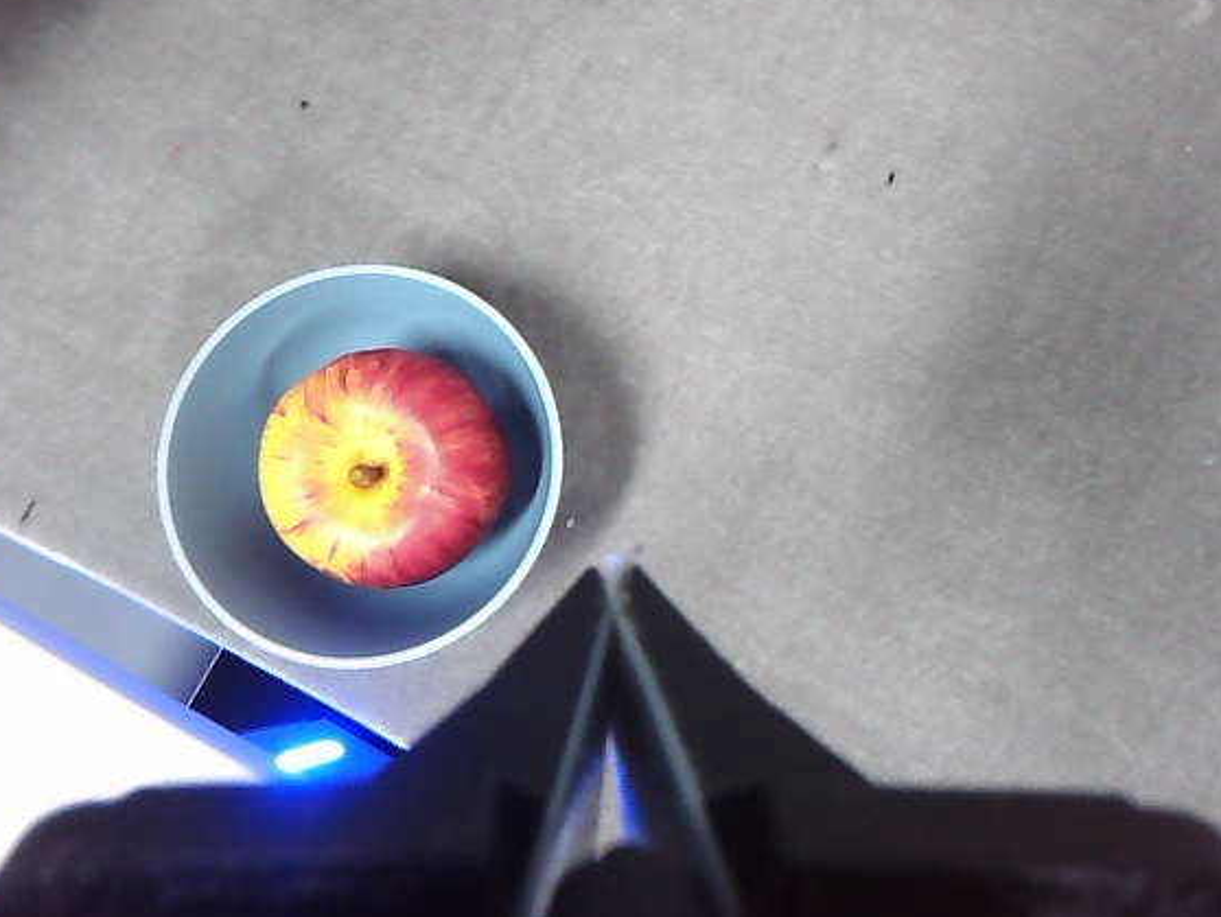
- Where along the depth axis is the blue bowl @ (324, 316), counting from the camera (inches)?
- 12.7 in.
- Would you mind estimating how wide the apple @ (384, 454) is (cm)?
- 7.0 cm.
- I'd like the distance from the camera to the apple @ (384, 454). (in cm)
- 28.6 cm.
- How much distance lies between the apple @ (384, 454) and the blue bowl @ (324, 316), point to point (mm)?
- 63 mm.
